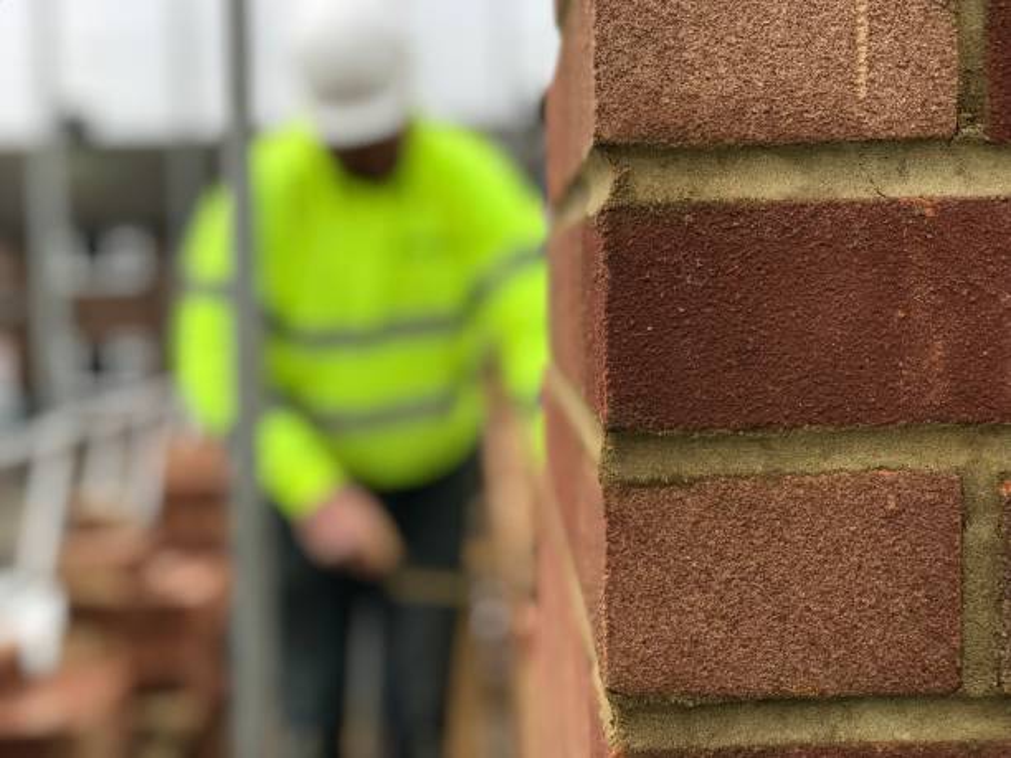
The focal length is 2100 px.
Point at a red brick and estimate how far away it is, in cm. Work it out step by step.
Location: (787, 588)
Opposite edges: (605, 595), (958, 578)
Size in pixels = √((958 - 605)² + (595 - 578)²) = 353 px
Actual size ≈ 10.3 cm
Depth = focal length · actual size / size in pixels = 2100 · 10.3 / 353 = 61.3 cm
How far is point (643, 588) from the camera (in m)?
0.608
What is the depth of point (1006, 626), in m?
0.613
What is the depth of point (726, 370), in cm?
60.8
